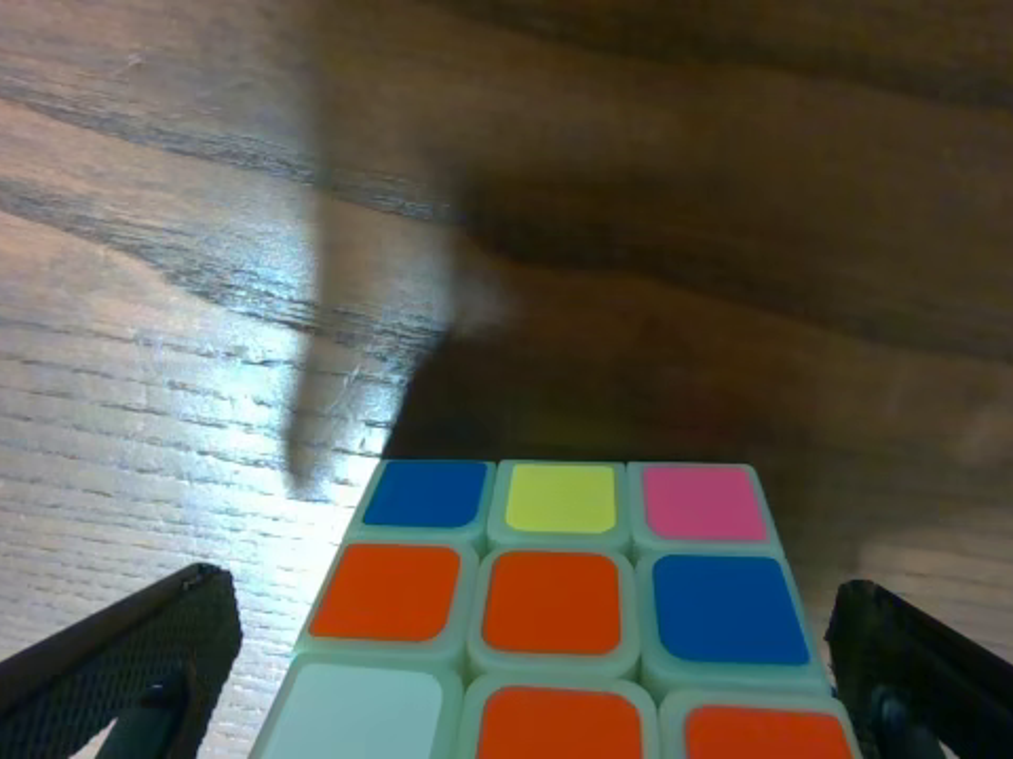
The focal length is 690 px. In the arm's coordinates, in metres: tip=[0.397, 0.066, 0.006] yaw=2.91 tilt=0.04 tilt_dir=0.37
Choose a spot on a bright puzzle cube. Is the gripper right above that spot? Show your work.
Bright puzzle cube: at (572, 580)
Where the gripper would land: (530, 542)
Gap right in the image ≈ 0.006 m
Gap up in the image ≈ 0.018 m, after correcting for the viewing angle (in raw pixels, the point is below the landing spot)
Image right, in the arm's axes = (cos(yaw), sin(yaw)) = (cos(2.91), sin(2.91)) = (-0.973, 0.230)
Image up, in the arm's axes = (-sin(yaw), cos(yaw)) = (-0.230, -0.973)
Move = gap right · image right + gap up · image up = 0.006 · (-0.973, 0.230) + 0.018 · (-0.230, -0.973) = (-0.010, -0.016) m
Target = tip + move = (0.397, 0.066) + (-0.010, -0.016) = (0.387, 0.050) m
Distance to move = √((-0.010)² + (-0.016)²) = 0.019 m
Lined up (within 0.02 m)? 0.019 < 0.02, so yes
